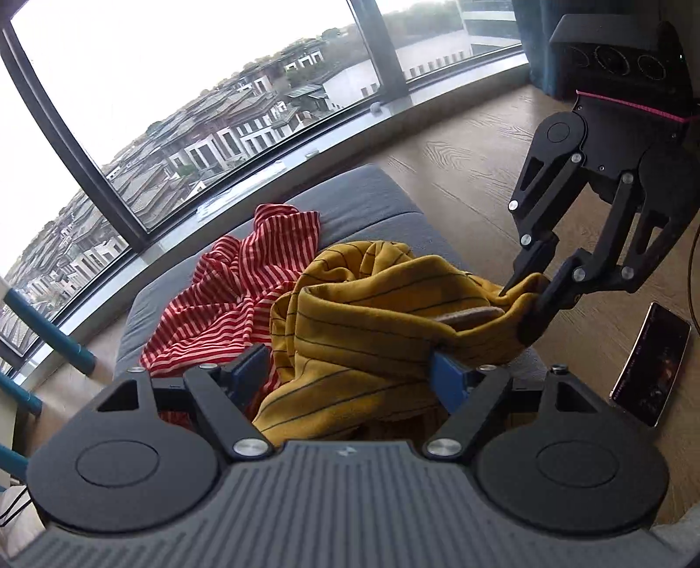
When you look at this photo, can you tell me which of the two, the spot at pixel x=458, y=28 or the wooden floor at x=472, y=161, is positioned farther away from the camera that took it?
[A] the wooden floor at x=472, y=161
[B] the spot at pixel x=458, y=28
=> B
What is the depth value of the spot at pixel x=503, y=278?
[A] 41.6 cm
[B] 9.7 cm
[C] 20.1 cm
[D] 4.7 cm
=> A
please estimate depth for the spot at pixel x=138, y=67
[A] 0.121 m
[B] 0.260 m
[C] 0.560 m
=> C
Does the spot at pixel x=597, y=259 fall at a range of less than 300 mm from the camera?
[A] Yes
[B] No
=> A
